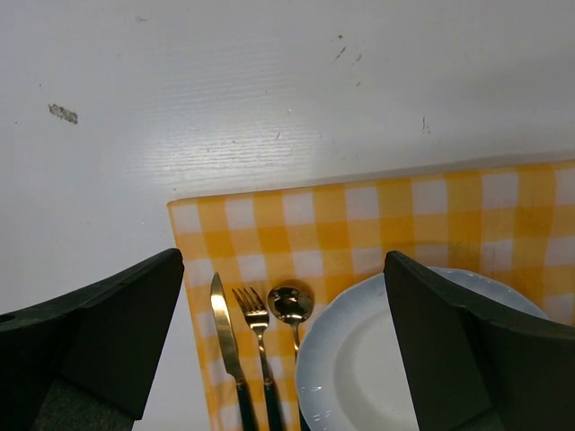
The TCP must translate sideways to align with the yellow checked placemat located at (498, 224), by 15.6 cm right.
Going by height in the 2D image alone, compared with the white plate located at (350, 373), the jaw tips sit higher.
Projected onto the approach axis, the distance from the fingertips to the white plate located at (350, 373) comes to 1.0 cm.
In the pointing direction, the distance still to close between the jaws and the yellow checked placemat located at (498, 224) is 8.1 cm.
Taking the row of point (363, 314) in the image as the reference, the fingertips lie above it.
